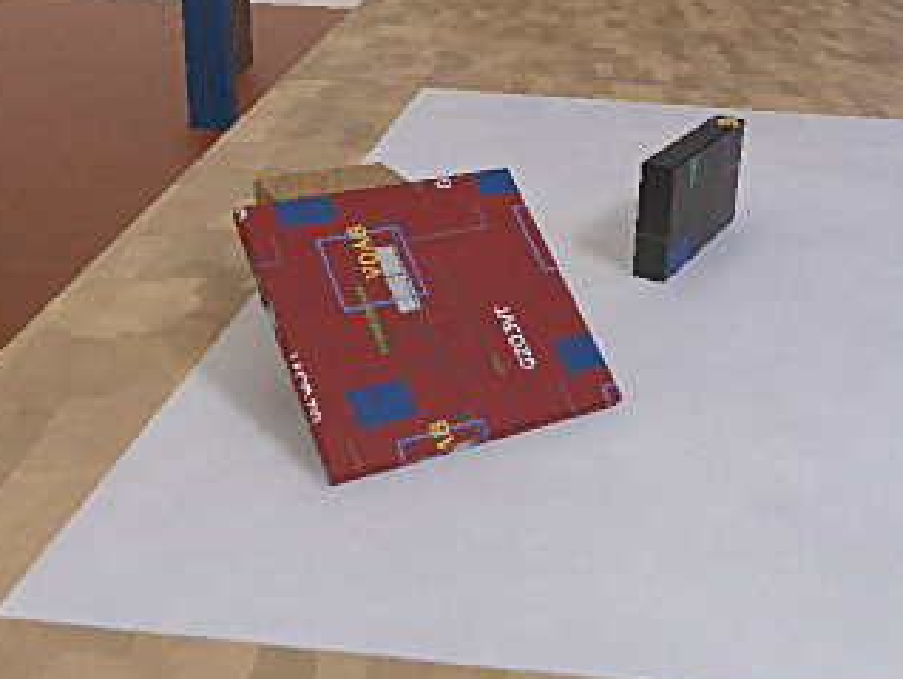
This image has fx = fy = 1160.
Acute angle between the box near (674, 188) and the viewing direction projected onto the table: 31 degrees
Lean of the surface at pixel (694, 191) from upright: 0 degrees
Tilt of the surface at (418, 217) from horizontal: 36 degrees
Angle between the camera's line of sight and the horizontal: 26 degrees
